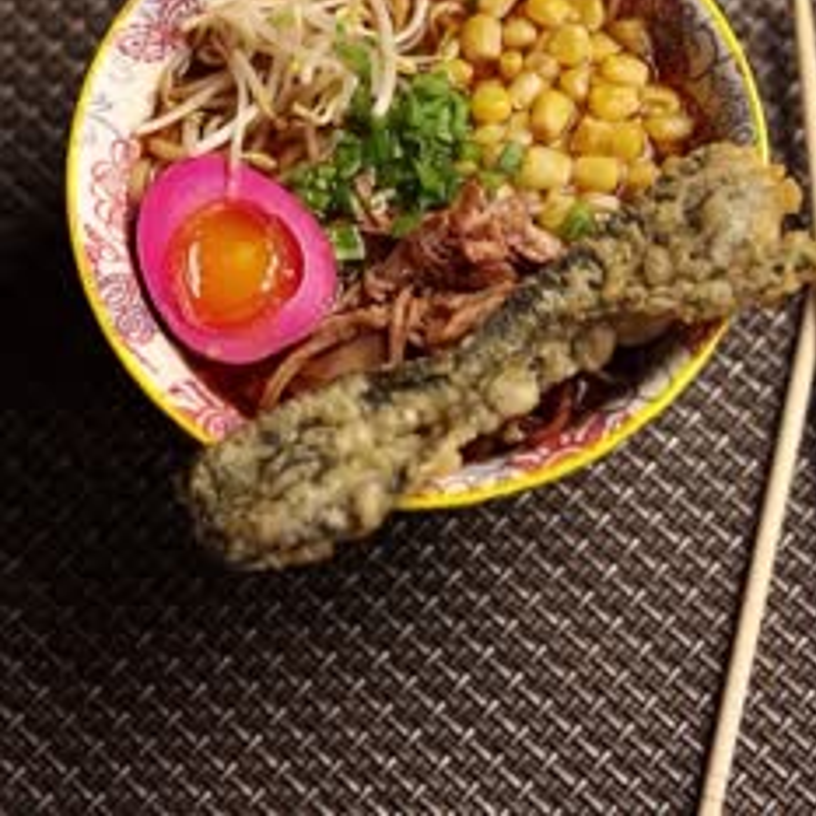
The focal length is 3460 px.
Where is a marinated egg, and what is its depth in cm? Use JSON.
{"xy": [232, 260], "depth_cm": 75.4}
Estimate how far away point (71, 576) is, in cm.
80.8
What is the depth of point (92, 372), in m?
0.82
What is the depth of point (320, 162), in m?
0.77
